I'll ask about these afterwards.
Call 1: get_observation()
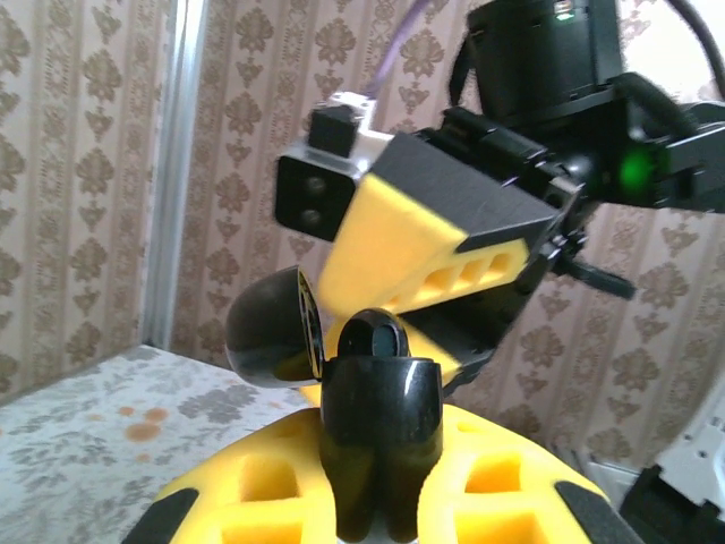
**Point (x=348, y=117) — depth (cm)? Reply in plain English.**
Around 19.8 centimetres.

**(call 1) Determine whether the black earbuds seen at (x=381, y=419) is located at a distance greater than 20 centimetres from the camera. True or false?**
False.

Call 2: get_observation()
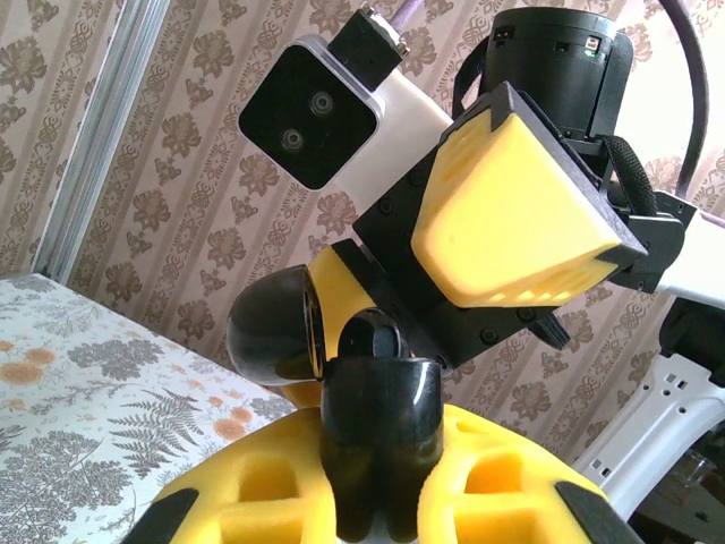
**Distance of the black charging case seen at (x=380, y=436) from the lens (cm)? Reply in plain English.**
About 6.5 centimetres from the camera.

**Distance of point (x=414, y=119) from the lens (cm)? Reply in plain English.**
Roughly 17.0 centimetres from the viewpoint.

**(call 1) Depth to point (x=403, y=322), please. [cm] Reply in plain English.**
Approximately 18.4 centimetres.

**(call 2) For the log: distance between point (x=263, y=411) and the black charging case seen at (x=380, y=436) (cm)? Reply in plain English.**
Estimated: 60.8 centimetres.

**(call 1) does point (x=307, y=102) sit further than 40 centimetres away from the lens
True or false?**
True.

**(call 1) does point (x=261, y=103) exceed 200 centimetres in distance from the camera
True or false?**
False.

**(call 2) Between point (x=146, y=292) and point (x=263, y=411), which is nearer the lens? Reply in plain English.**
Point (x=263, y=411), I think.

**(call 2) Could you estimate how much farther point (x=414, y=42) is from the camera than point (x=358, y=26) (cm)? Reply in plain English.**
Point (x=414, y=42) is 51.2 centimetres farther back.

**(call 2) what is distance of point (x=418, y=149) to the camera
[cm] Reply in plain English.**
It's roughly 17.6 centimetres from the lens.

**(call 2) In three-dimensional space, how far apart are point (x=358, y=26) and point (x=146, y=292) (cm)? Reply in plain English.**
approx 72.0 centimetres

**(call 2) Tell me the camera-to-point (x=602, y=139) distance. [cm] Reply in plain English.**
About 22.5 centimetres.

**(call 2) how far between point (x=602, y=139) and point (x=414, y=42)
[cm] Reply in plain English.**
Best guess: 52.1 centimetres.

